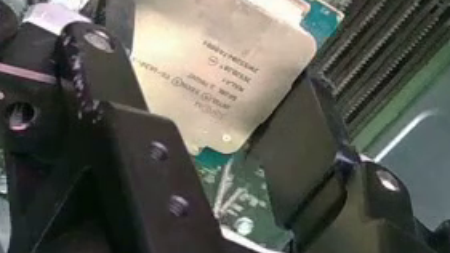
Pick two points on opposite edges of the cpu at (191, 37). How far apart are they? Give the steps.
Real size ≈ 4.1 cm
Opposite edges: (136, 4), (286, 93)
Size in the image = √((286 - 136)² + (93 - 4)²) = 174 px
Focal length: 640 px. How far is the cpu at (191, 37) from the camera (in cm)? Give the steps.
Distance from the camera = focal length · real size / size in the image = 640 · 4.1 / 174 = 15.1 cm
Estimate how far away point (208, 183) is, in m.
0.26
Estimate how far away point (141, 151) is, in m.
0.08
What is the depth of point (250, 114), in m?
0.15
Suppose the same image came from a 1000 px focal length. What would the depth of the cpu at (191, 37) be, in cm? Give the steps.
Distance from the camera = focal length · real size / size in the image = 1000 · 4.1 / 174 = 23.6 cm
